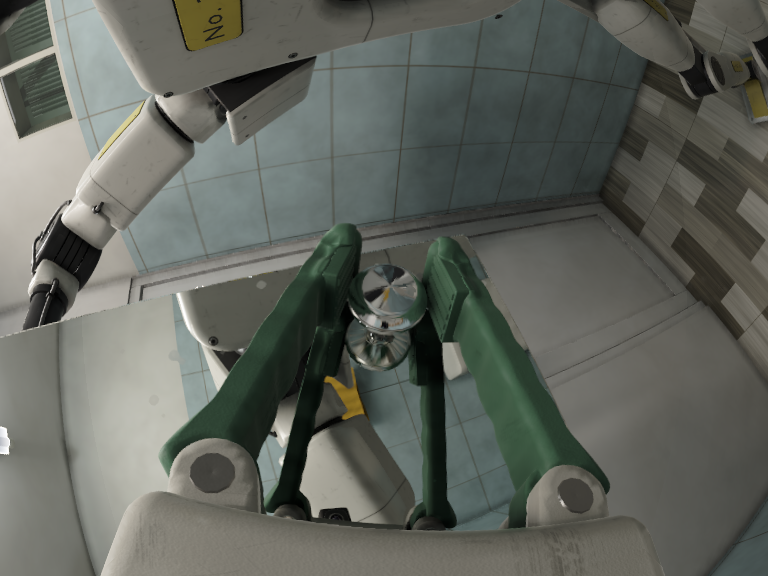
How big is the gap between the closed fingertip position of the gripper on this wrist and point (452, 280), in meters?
0.040

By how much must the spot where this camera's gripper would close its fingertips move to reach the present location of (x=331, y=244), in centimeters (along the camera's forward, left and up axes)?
(-2.1, 2.5, 0.6)

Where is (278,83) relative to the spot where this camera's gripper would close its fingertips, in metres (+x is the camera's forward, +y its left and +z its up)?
(0.263, 0.140, 0.254)

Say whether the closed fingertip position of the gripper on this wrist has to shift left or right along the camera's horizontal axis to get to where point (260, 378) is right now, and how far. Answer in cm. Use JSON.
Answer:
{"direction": "left", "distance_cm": 3.5}

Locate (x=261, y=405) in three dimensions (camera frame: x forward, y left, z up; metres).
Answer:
(0.089, 0.030, -0.029)

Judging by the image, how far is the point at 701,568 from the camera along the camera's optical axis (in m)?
0.497

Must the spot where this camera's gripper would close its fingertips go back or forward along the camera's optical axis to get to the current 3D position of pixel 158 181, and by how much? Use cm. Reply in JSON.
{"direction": "forward", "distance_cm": 29.5}

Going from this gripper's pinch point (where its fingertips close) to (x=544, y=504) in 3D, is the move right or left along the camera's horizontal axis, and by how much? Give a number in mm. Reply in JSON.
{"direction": "right", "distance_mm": 30}

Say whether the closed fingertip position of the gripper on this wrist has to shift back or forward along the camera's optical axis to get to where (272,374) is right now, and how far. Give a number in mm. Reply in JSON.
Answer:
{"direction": "back", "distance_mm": 81}

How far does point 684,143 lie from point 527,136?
0.624 metres

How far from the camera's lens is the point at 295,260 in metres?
1.123

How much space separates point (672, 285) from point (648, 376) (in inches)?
20.65

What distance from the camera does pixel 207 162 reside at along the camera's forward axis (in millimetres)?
872

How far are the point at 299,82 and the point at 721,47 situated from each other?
1359 millimetres

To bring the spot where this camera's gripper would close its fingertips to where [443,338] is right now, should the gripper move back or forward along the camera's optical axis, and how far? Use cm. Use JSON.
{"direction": "back", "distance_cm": 2.6}

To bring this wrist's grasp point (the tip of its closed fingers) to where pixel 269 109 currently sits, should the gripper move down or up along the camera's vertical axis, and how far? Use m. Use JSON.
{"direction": "up", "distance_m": 0.241}

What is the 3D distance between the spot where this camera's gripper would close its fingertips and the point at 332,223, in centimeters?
101.6

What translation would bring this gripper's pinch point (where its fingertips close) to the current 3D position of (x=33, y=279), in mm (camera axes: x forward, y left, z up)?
(210, 499, 1)

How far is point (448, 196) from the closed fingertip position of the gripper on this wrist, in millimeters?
1128

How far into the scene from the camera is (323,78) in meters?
0.827
